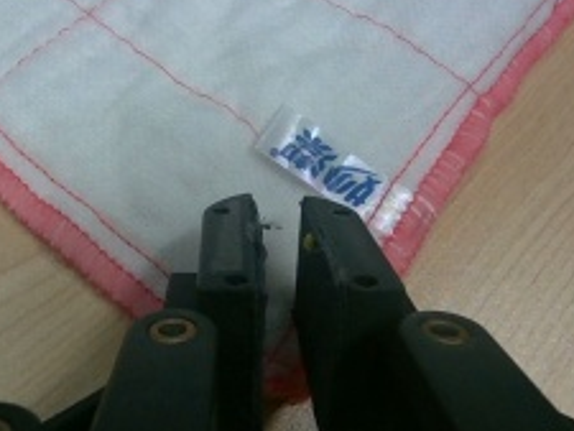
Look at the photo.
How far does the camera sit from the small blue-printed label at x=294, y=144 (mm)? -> 129
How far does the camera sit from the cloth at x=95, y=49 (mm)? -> 135
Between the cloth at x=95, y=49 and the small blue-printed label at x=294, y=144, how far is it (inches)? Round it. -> 2
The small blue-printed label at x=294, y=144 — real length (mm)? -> 30
